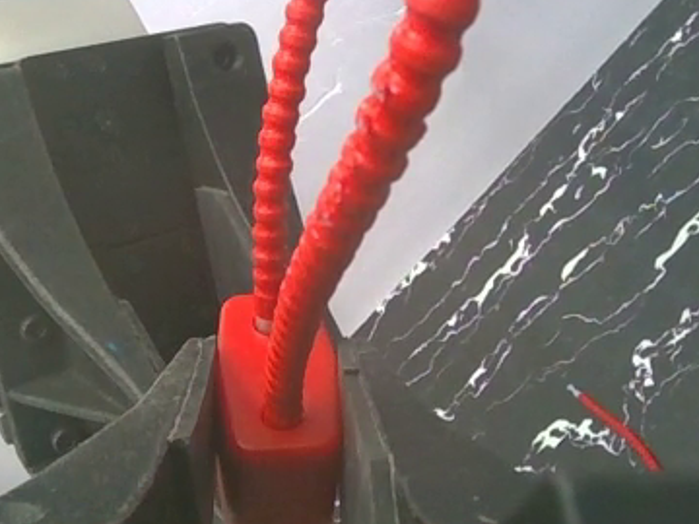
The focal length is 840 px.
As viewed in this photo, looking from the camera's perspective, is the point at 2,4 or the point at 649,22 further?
the point at 649,22

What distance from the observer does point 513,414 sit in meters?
0.55

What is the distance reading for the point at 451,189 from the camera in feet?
2.52

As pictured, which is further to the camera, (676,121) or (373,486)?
(676,121)

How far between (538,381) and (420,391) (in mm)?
113

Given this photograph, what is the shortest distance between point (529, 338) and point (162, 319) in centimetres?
41.0

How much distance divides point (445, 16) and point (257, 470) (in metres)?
0.07

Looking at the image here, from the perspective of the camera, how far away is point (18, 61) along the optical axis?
0.19m

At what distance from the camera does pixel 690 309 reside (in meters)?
0.49

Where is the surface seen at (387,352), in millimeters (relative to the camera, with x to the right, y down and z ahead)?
(30, 74, 697)

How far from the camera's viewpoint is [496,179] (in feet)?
2.32

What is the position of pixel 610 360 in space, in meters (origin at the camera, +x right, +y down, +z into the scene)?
(0.154, 0.058, 0.513)

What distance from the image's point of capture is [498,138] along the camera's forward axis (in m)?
0.76

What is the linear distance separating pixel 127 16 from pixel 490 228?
49.5 cm

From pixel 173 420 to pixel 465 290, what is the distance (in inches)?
22.48

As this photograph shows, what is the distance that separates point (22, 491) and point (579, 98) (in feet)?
2.16

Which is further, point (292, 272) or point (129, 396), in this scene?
point (129, 396)

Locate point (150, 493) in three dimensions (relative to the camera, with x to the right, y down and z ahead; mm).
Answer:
(-19, 22, 78)

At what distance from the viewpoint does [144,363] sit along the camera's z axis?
0.17 metres

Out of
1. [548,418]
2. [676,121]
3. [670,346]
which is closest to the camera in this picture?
[670,346]

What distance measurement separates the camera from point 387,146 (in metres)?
0.08

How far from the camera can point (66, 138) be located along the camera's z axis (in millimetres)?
192

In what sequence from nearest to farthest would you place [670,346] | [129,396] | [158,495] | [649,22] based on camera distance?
1. [158,495]
2. [129,396]
3. [670,346]
4. [649,22]
